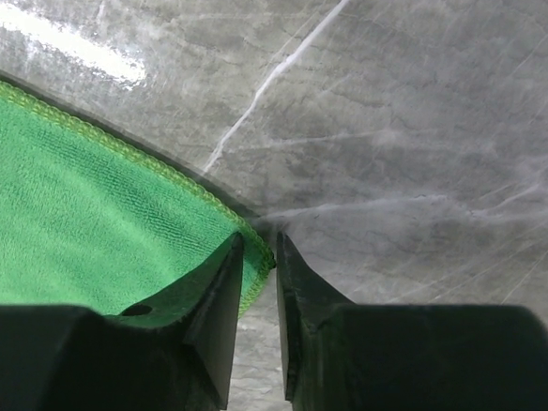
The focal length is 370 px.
Is the distance from the camera to the spot at column 494, row 147 greater than the distance to the spot at column 525, row 284? Write 1 for yes and 0 for no.

0

By how much does the camera's distance to the spot at column 369, row 190 exceed its distance to the spot at column 119, row 13 (inches)?

Looks like 1.3 in.

At what distance from the camera does the spot at column 174, row 214 appear (inches)?

Its depth is about 5.6 in.

Determine the distance from the spot at column 369, row 190 to the spot at column 284, row 179. (in inches)

About 1.2 in apart.

What is the distance between the spot at column 174, row 214 and the spot at column 494, row 147, measured point to point (inches)?

Around 4.6 in, point to point.

Can you measure the spot at column 347, row 82 to the spot at column 525, row 284 (inches)?

Approximately 5.0 in.

